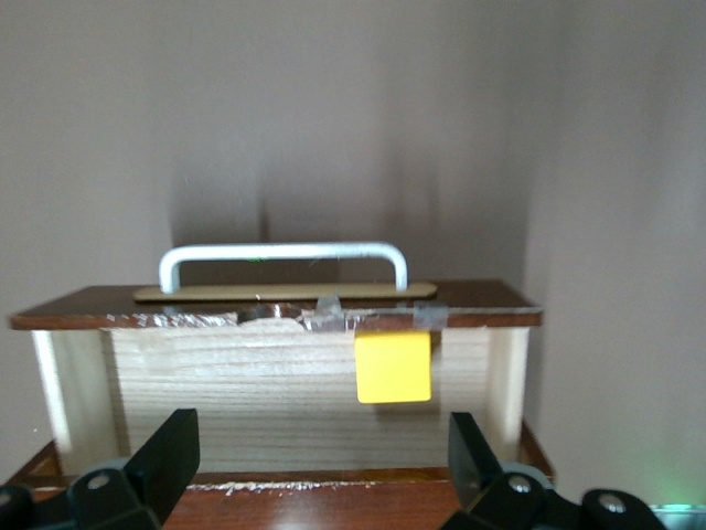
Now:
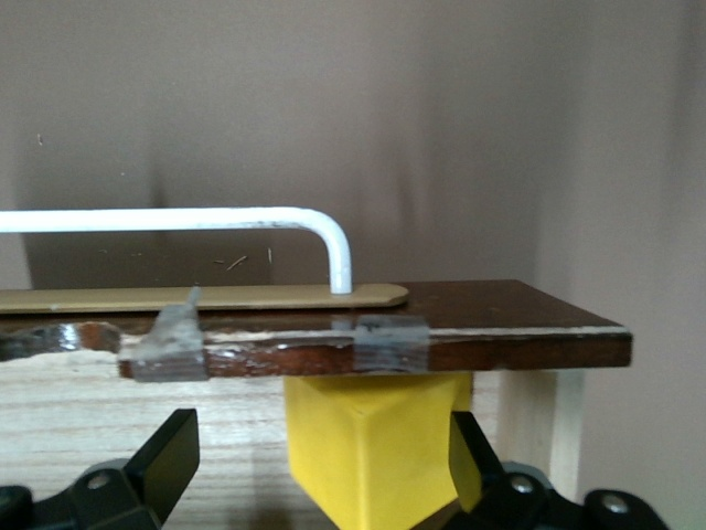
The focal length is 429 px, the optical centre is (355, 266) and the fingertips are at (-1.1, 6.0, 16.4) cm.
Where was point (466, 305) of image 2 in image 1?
[467, 295]
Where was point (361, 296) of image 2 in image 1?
[412, 291]
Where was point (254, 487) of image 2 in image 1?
[337, 398]
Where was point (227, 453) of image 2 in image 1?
[329, 378]
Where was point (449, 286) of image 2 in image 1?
[459, 283]
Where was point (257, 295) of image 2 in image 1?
[358, 290]
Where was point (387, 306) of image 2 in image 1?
[427, 297]
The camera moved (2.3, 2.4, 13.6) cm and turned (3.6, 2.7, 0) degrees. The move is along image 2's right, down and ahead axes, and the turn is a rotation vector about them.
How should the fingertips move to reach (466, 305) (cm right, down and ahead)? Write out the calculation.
Match in image 1: (467, 295)
Lens distortion: small, but the point shifts too little to triangulate reliably
Depth by eye ≈ 14.5 cm
Right of the camera = (x - centre x) * depth / focal length = (466 - 355) * 14.5 / 429 = 3.8 cm
Down from the camera = (y - centre y) * depth / focal length = (305 - 266) * 14.5 / 429 = 1.3 cm
Offset = (right, down, depth) - fingertips = (3.8, 1.3, 14.5) - (-1.1, 6.0, 16.4) = (4.9, -4.7, -1.9) cm
Between the fingers? no
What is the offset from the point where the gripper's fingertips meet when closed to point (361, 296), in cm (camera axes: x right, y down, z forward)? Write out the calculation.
Match in image 1: (412, 291)
Lens distortion: small
With the camera's turn undone = (412, 291) rotated by (-3.6, -2.7, 0) degrees = (392, 318)
Disparity in x = 392 - 361 = 31 px
Pixels from centre = 392 - 355 = 37 px
Depth = (focal length * move right - pixels from centre * move ahead) / disparity = (429 * 2.3 - 37 * 13.6) / 31 = (986.7 - 503.2) / 31 = 483.5 / 31 = 15.6 cm
Right of the camera = (x - centre x) * depth / focal length = (361 - 355) * 15.6 / 429 = 0.2 cm
Down from the camera = (y - centre y) * depth / focal length = (296 - 266) * 15.6 / 429 = 1.1 cm
Offset = (right, down, depth) - fingertips = (0.2, 1.1, 15.6) - (-1.1, 6.0, 16.4) = (1.3, -4.9, -0.8) cm
Between the fingers? no
